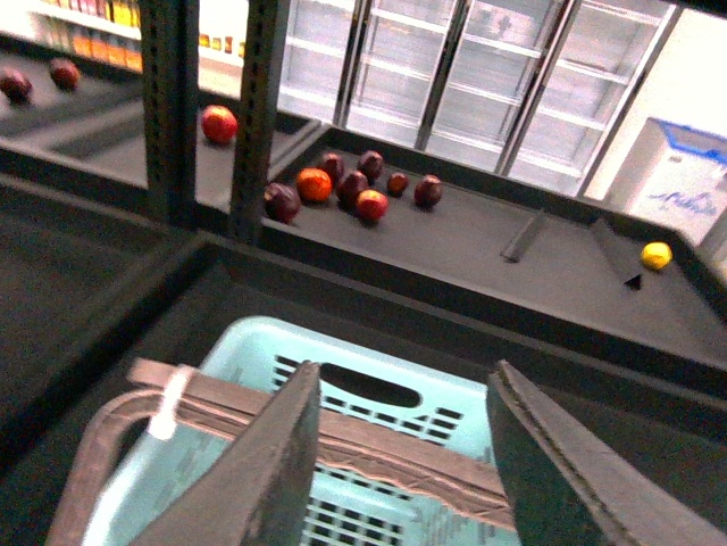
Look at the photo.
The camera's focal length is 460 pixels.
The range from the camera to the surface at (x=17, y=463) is forty-five centimetres.
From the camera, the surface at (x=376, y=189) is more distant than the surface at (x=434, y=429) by eighty-nine centimetres.
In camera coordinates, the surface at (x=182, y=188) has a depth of seventy-nine centimetres.
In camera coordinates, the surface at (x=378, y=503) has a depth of fifty-two centimetres.
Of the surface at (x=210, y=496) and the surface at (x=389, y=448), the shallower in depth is the surface at (x=210, y=496).
